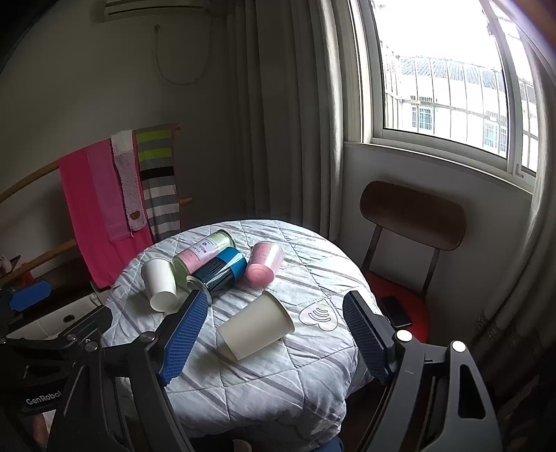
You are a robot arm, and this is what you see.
Is the pink cup too wide relative to a 0.023 m gripper opening?
[A] Yes [B] No
A
Relative to the photo, should the pink cup be pushed down or up so it arrives at the quilted cloth seen at (282, 399)?
[A] up [B] down
B
Is the quilted cloth seen at (282, 399) farther from the camera than the blue canister? Choose farther if so, closer if not.
[A] farther [B] closer
B
Is the quilted cloth seen at (282, 399) supposed to come closer to the camera or go farther from the camera to get to the pink cup?
[A] closer [B] farther
B
If the blue canister were slid to the quilted cloth seen at (282, 399), which way would it move in the image, down or up?
[A] up [B] down
B
